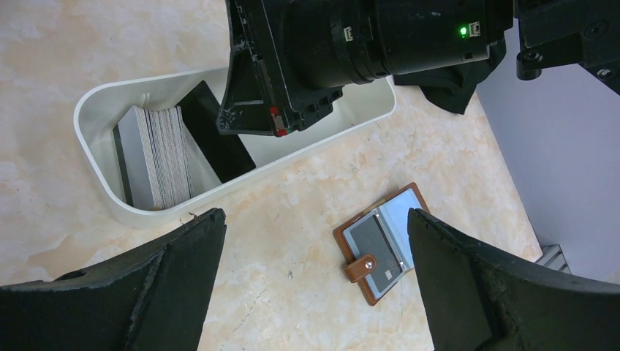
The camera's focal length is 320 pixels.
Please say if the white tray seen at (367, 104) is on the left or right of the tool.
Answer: Right.
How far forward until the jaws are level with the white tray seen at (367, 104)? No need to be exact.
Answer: 28 cm.
